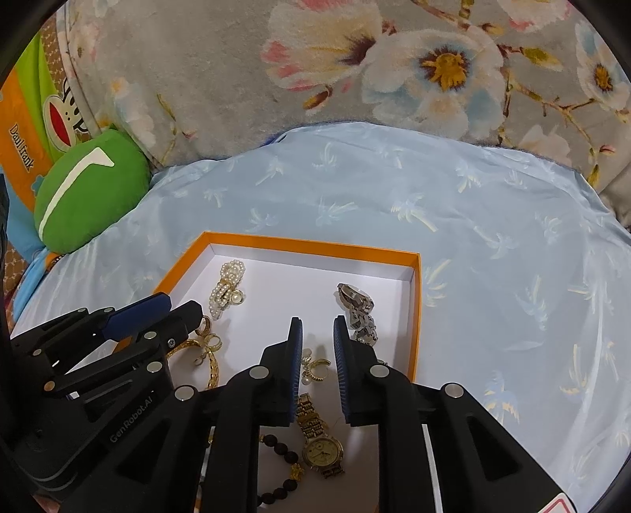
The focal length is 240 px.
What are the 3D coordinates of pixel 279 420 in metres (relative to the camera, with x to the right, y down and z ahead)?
(-0.012, 0.048, 0.065)

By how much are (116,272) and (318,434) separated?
1.083 feet

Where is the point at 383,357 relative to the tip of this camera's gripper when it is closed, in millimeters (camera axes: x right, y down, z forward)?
(43, 25, 21)

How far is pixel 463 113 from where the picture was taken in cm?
26.2

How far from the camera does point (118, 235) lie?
32.4cm

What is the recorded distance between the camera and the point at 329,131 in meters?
0.329

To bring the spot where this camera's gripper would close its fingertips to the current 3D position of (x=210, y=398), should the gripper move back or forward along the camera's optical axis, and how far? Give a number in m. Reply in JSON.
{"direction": "back", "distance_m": 0.062}

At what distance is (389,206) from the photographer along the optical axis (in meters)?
0.255

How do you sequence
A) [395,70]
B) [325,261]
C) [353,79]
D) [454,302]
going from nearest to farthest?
[454,302] → [325,261] → [395,70] → [353,79]

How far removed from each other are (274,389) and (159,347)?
0.061 metres

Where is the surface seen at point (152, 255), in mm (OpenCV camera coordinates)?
(-214, -13, 267)

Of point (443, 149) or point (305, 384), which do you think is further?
point (443, 149)

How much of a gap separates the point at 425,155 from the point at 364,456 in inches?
12.63

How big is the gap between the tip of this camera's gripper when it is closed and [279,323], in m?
0.061

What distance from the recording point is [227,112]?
34.5 centimetres

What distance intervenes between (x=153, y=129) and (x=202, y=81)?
0.173 m

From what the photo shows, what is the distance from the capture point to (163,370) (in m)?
0.073

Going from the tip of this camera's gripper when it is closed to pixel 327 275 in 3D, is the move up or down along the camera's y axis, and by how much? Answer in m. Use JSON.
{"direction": "up", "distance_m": 0.028}

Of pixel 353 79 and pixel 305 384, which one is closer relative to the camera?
pixel 305 384

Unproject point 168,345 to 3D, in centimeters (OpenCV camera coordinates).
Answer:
(-7.7, 4.2, 10.6)

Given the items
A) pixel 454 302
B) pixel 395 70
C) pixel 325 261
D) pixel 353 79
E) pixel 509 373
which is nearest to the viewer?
pixel 509 373

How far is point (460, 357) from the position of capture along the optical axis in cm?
14.0

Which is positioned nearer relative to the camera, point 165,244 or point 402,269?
point 402,269

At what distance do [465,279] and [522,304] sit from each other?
0.061 meters

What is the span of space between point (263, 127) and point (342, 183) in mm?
208

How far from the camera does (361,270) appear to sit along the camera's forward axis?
0.201 meters

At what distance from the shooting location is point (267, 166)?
1.115 ft
